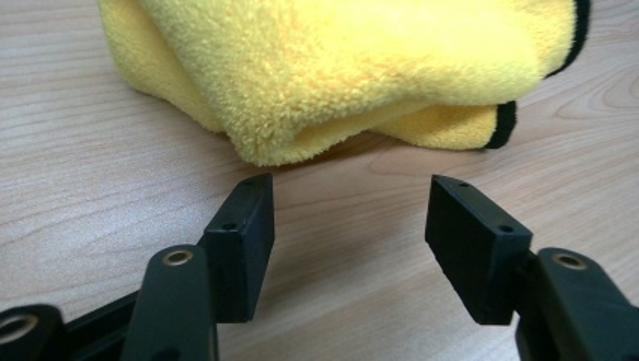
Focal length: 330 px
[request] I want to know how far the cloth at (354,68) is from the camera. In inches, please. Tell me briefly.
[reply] The cloth at (354,68) lies at roughly 3.4 in from the camera.
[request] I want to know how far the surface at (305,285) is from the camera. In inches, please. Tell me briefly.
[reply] The surface at (305,285) lies at roughly 4.5 in from the camera.
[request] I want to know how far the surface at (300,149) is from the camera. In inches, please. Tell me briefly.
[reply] The surface at (300,149) lies at roughly 4.0 in from the camera.
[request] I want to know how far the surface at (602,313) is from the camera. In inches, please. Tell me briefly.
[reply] The surface at (602,313) lies at roughly 2.0 in from the camera.
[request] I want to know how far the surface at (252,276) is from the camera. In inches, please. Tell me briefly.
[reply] The surface at (252,276) lies at roughly 2.9 in from the camera.
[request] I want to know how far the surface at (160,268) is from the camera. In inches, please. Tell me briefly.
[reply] The surface at (160,268) lies at roughly 2.4 in from the camera.
